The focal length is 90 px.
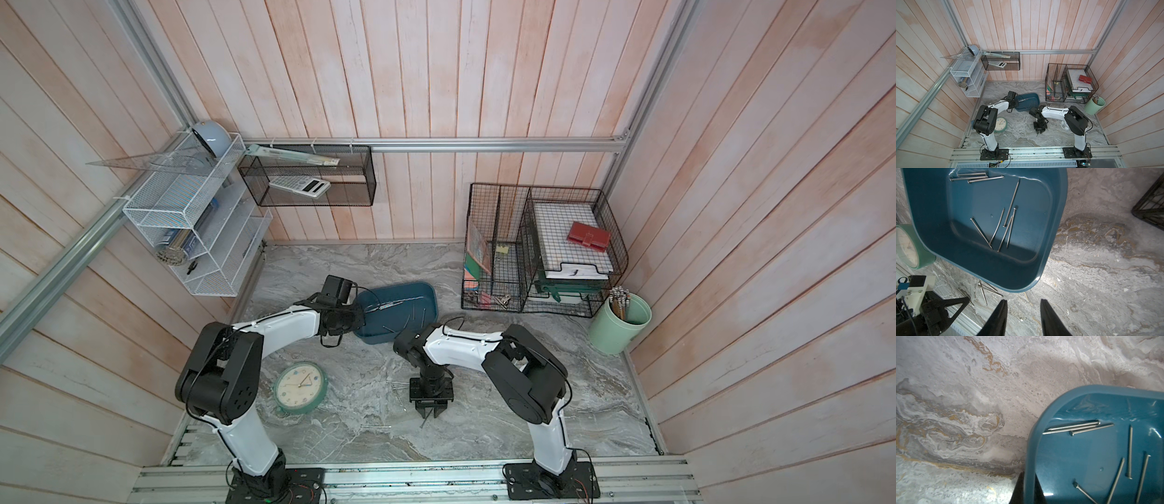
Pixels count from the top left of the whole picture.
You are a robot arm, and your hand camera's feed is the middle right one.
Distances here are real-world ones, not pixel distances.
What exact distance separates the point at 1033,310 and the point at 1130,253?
8.11 inches

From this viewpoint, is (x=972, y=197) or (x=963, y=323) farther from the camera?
(x=963, y=323)

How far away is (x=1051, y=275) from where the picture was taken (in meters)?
0.184

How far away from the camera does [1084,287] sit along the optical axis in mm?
171

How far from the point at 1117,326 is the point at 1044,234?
203mm

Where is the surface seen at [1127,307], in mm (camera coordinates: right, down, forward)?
(171, 88, 158)

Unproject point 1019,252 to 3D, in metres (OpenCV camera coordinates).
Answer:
(-0.013, 0.001, 0.191)

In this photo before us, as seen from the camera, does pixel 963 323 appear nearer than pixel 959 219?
No

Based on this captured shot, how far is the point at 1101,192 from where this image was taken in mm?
129

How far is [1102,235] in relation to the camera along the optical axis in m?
0.141

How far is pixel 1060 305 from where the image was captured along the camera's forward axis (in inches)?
7.76

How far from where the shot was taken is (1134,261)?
0.450ft

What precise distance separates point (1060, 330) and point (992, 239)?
0.185 meters

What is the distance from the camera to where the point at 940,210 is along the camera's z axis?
207 mm

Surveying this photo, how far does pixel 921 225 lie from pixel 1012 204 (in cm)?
18.4

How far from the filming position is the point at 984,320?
0.319 meters

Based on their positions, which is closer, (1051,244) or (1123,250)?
(1051,244)
